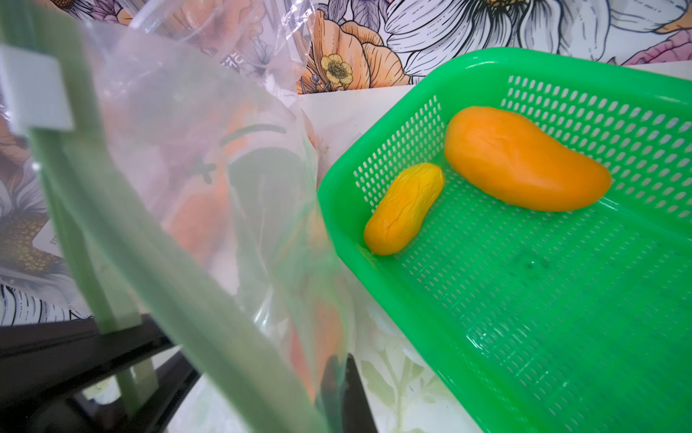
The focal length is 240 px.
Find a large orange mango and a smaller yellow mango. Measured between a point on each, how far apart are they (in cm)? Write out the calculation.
Large orange mango: at (524, 160), depth: about 22.3 cm
Smaller yellow mango: at (404, 208), depth: about 26.3 cm
Offset across the image: about 10.7 cm
Depth offset = 26.3 - 22.3 = 4.0 cm
Straight-line distance = sqrt(offset across the image^2 + depth offset^2) = sqrt(10.7^2 + 4.0^2) = 11.4 cm
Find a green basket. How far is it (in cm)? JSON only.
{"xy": [562, 318], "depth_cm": 21.1}
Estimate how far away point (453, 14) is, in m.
0.317
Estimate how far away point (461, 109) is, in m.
0.286
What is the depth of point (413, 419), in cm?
22.1
